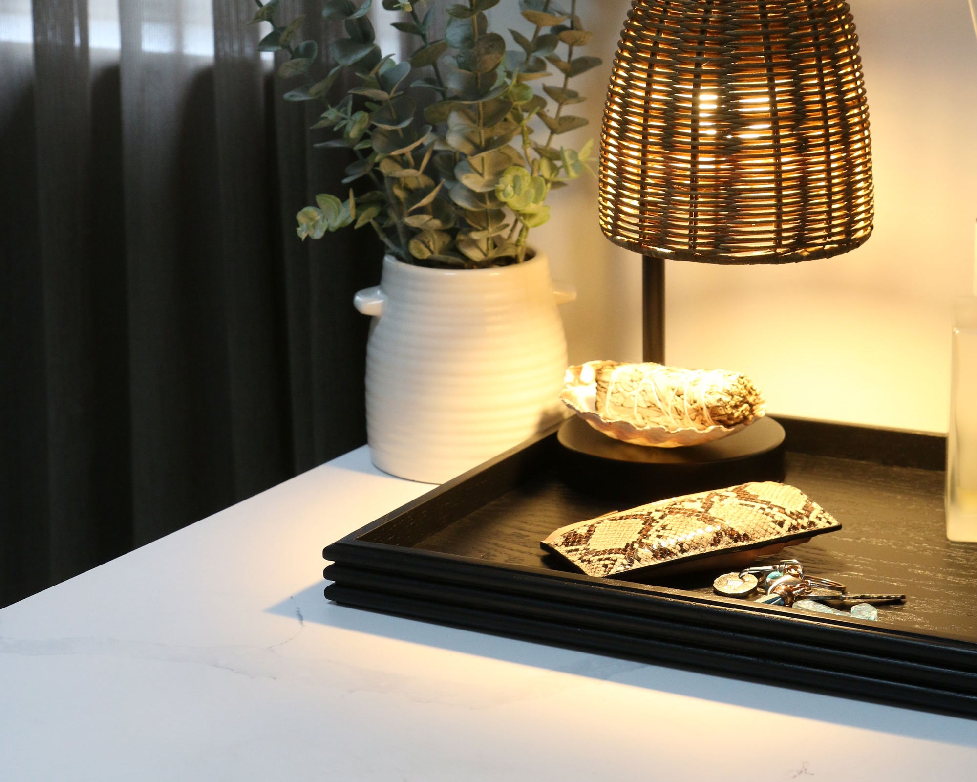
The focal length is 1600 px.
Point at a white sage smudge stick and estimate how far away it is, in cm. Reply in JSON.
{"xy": [674, 397], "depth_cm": 102.9}
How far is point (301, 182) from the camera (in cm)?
129.7
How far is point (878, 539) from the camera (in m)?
0.949
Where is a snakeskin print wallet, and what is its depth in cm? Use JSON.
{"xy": [692, 532], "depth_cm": 88.6}
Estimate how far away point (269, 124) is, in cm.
132.0
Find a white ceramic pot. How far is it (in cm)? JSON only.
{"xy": [461, 363], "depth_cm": 108.1}
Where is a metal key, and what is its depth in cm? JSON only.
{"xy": [856, 598], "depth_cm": 85.6}
